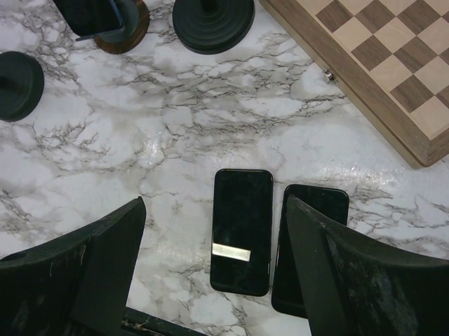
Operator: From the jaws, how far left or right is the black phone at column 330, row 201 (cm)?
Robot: Close to 12.2 centimetres to the right.
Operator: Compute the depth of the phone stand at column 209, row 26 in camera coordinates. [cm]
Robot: Roughly 35.5 centimetres from the viewpoint.
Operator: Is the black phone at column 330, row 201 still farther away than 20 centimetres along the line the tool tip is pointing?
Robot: No
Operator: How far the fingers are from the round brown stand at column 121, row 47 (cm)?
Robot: It's 34.8 centimetres.
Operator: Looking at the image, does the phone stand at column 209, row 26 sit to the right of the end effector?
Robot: No
